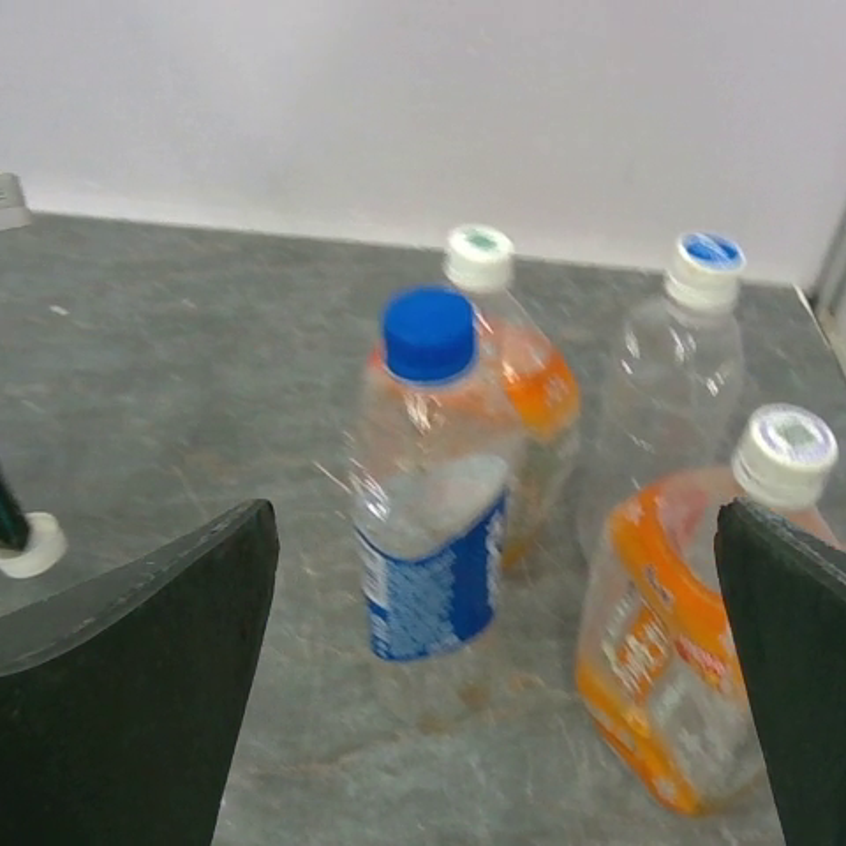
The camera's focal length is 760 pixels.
Would telling the robot to swing its gripper rightward in the camera frame send it toward it or away from it, with respect to the orange bottle at <660, 686>? Return JSON.
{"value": "toward it"}
In a Cartesian frame with y pointing up over the image, would subtracting the y of the unlabelled bottle at <675, 369> from the y of the orange bottle at <660, 686> give a negative or positive number? Return JSON.
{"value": "negative"}
If the unlabelled bottle at <675, 369> were pushed a little toward the right edge of the frame, would it get farther from the centre? Return JSON.
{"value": "yes"}
